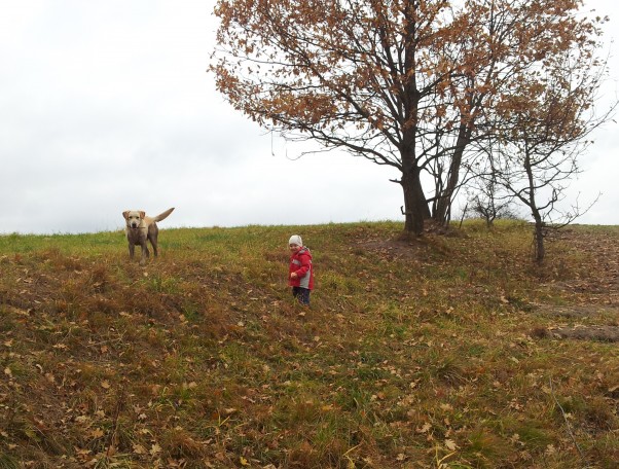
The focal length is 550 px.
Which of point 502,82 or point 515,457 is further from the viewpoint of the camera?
point 502,82

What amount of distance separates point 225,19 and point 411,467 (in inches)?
559

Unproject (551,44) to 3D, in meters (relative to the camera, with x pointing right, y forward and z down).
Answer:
(6.93, 15.71, -5.43)

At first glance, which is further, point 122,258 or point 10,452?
point 122,258

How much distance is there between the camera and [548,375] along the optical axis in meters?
8.45

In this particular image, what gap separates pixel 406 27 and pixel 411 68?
122 cm

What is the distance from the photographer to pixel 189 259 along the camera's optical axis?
11961mm

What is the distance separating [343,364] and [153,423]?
333cm

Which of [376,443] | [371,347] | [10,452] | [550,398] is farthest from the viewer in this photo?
[371,347]

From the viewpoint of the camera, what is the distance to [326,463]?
6258 mm

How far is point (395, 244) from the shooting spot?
16938 mm

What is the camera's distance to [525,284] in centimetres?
1492

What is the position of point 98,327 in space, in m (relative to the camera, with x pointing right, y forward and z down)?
(-3.16, 8.21, 1.39)

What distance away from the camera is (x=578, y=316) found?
12055 millimetres

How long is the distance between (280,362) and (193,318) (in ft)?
5.67

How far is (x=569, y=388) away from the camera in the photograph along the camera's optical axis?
812cm

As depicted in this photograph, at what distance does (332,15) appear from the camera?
1505 centimetres

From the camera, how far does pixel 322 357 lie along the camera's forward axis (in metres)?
8.94

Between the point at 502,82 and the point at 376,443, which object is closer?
the point at 376,443

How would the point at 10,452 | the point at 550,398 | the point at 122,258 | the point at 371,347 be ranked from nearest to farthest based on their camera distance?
the point at 10,452 → the point at 550,398 → the point at 371,347 → the point at 122,258

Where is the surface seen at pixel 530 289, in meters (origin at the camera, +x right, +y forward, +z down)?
(5.80, 14.45, 1.45)

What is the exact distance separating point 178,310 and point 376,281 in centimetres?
568

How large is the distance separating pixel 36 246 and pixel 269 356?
8328 mm
